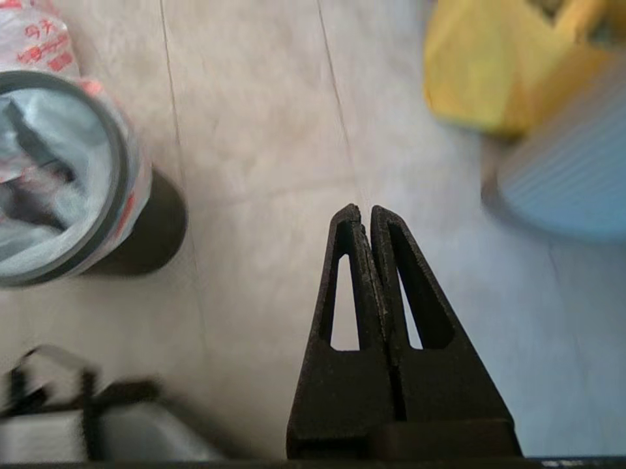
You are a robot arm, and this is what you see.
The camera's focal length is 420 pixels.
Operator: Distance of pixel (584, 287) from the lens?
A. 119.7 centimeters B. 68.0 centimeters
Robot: B
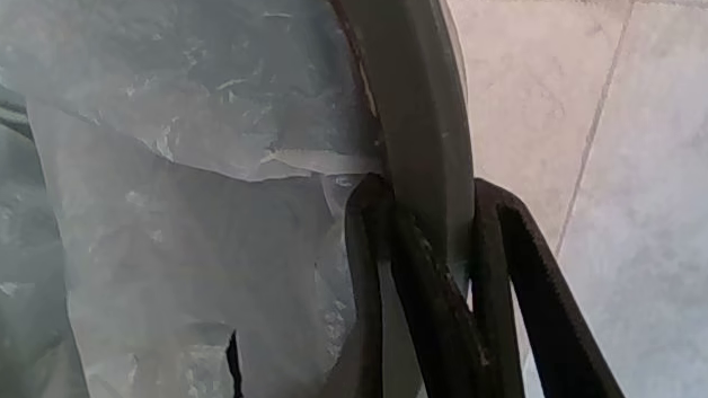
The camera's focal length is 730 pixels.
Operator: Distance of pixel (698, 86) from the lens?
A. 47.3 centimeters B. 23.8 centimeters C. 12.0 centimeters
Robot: A
